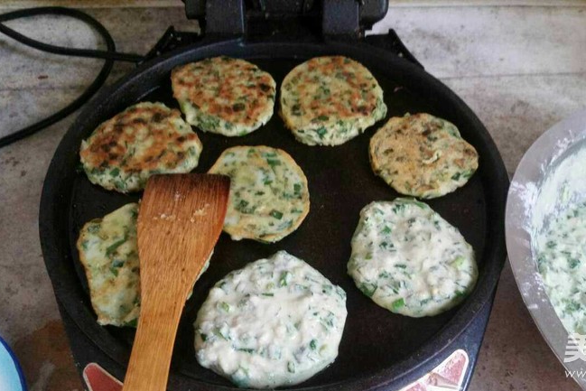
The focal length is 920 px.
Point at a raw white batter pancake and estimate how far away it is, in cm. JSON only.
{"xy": [270, 323], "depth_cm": 56.9}
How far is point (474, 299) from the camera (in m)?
0.58
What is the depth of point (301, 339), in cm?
56.4
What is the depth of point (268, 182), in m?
0.65
